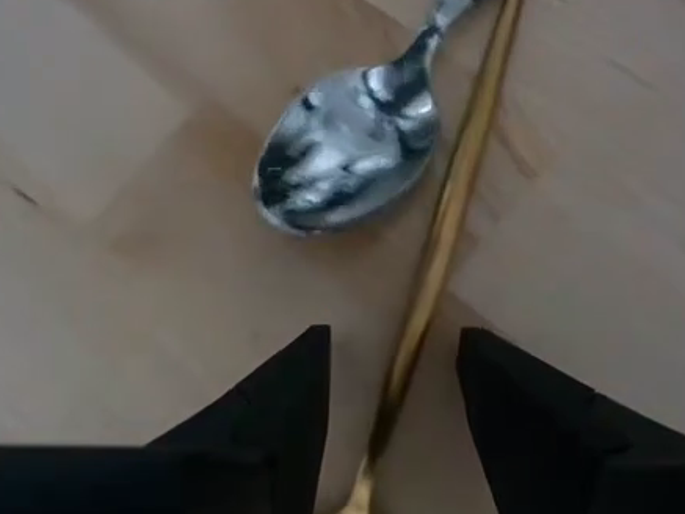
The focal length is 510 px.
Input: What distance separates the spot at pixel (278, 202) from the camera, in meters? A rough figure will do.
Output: 0.11 m
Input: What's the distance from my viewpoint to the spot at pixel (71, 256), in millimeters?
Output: 126 mm
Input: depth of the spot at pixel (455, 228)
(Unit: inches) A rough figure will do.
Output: 4 in
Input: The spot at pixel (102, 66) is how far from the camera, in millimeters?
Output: 138 mm
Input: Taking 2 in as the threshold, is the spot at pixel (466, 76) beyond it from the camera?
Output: Yes
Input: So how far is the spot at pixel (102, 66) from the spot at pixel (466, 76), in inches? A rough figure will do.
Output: 4 in
